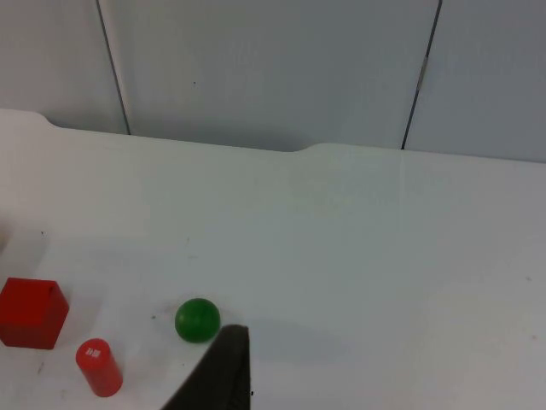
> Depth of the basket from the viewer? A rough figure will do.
I can't find the basket in this picture.
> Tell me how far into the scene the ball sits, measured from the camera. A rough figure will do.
0.50 m
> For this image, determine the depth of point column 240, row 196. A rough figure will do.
0.67 m
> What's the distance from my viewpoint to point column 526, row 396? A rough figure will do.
0.49 m
